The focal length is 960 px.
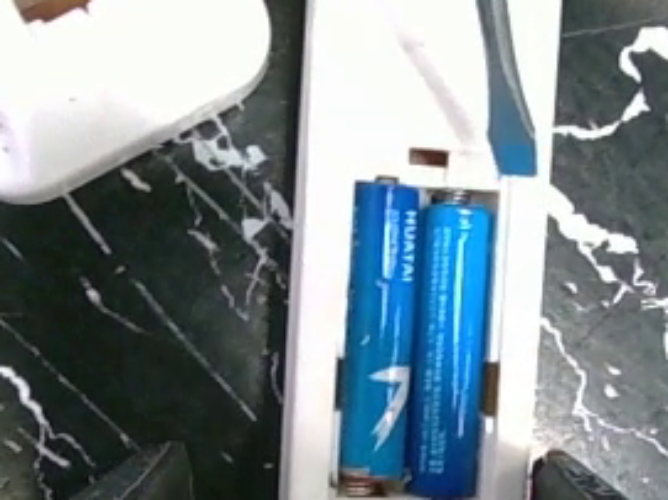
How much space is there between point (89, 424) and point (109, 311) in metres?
0.018

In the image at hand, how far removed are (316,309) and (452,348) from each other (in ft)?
0.067

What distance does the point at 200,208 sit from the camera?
15.3 centimetres

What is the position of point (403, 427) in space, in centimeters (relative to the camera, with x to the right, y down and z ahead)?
(1.0, 2.6, 14.1)

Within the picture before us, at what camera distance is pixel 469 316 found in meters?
0.139

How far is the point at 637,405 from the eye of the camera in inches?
6.34

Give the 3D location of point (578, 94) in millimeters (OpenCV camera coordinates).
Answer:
(41, -25, 162)

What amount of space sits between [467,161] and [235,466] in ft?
0.198

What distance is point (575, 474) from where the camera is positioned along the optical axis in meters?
0.129

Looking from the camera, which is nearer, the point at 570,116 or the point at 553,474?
the point at 553,474

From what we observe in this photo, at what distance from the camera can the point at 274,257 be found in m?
0.154

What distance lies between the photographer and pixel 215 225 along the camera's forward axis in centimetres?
15.3

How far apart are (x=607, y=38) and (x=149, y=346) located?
91mm

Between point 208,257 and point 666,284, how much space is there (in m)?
0.077

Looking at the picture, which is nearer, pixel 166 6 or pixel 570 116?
pixel 166 6

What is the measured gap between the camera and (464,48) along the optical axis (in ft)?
0.453

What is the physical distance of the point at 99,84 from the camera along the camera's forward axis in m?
0.133

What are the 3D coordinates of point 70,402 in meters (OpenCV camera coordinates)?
(-0.041, 0.024, 0.150)

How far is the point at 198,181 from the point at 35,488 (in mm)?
54

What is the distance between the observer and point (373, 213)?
0.456 feet
